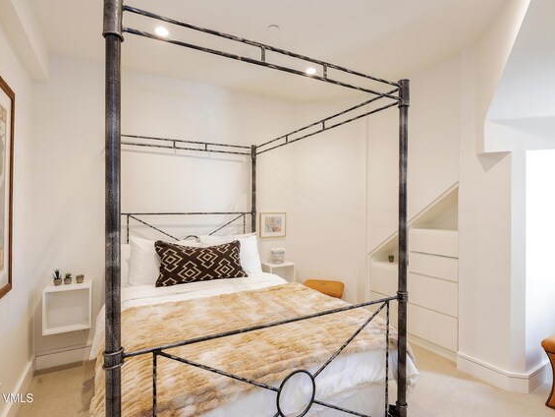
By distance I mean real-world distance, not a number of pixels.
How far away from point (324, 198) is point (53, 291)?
2.92 m

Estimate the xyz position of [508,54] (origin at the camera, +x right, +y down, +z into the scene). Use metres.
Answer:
(1.52, -1.01, 2.00)

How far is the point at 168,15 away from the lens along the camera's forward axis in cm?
219

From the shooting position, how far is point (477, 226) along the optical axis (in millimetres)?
2529

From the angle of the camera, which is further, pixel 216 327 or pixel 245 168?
pixel 245 168

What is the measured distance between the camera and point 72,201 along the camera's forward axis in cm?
274

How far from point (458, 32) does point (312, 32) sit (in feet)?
3.71

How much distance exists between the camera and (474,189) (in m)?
2.55

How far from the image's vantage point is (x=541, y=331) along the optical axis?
96.2 inches

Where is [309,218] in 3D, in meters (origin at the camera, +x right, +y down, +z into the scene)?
(0.42, 0.14, 3.98)

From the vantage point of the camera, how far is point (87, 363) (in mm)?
2699

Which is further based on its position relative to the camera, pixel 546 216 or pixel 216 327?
pixel 546 216

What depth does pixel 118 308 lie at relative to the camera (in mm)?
1009

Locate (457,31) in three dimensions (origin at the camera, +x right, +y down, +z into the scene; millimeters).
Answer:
(1394, -1367, 2358)

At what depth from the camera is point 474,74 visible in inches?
100.0

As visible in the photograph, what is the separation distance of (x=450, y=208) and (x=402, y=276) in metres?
1.84

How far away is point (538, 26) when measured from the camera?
5.95 ft

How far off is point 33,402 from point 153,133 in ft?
7.82

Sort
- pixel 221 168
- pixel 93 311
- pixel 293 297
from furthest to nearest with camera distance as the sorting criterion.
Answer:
pixel 221 168, pixel 93 311, pixel 293 297

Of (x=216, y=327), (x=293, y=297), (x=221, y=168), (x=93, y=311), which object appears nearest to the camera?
(x=216, y=327)

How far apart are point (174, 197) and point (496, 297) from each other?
3040 mm

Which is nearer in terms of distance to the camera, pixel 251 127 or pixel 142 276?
pixel 142 276

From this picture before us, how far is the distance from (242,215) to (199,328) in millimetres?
2019
